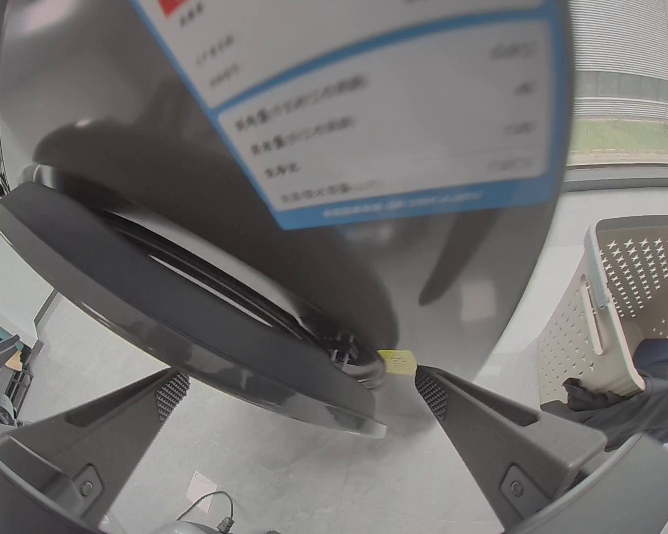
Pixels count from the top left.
How far is the surface at 276,437 located from the surface at 316,434?
1) 110 mm
2) 172 mm
3) 70 mm
1) 110 mm

How much distance separates the camera from the surface at 244,454?
1) 1155 mm
2) 548 mm
3) 260 mm
4) 2436 mm
2) 548 mm

Which is the more distant of the surface at 119,354 and the surface at 276,437?
1) the surface at 119,354
2) the surface at 276,437
1) the surface at 119,354

How far do you reckon the surface at 119,354 is from the surface at 244,454?
1) 466 mm
2) 938 mm
3) 661 mm
2) 938 mm

From where this photo was taken, how far away is the surface at 103,365?
1) 1605 mm
2) 914 mm
2) 914 mm

Farther one, the surface at 426,446 or the surface at 316,434?
1) the surface at 316,434
2) the surface at 426,446
1) the surface at 316,434

Camera-to-surface at 397,462 range?
1) 4012 mm
2) 943 mm
3) 457 mm
4) 1945 mm
3) 457 mm

